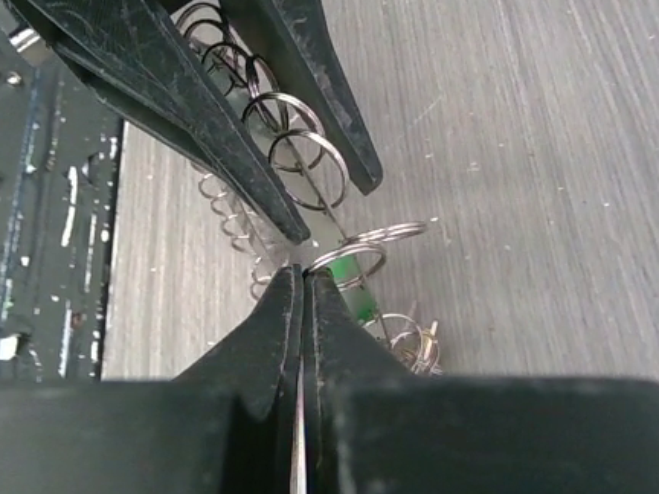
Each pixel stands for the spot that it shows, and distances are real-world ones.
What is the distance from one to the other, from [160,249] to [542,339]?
0.19m

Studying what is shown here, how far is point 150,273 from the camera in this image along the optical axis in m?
0.32

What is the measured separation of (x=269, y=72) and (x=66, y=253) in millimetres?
223

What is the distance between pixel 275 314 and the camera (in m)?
0.11

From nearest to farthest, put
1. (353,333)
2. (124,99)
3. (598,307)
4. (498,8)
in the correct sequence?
1. (353,333)
2. (124,99)
3. (598,307)
4. (498,8)

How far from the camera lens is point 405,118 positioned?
314mm

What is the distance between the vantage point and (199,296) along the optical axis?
304 mm

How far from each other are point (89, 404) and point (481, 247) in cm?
26.3

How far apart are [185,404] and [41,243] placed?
0.34m

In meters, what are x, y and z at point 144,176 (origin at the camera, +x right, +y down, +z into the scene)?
(-0.105, -0.040, 0.336)

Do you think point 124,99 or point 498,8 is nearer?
point 124,99

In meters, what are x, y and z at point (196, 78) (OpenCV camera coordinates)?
(-0.029, -0.036, 0.125)

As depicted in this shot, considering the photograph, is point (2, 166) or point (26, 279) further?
point (2, 166)

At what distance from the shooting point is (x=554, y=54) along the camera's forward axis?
309 millimetres

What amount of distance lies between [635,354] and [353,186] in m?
0.15

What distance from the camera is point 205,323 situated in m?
0.30

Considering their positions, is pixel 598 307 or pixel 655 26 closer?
pixel 598 307

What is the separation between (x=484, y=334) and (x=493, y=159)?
87mm

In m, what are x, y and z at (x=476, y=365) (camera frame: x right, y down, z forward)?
(0.064, 0.051, 0.266)

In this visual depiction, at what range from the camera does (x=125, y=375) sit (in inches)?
11.73

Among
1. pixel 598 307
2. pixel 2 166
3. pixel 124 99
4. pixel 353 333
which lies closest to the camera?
pixel 353 333

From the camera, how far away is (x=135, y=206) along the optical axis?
1.083 ft

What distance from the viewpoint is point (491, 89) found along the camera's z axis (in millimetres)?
309
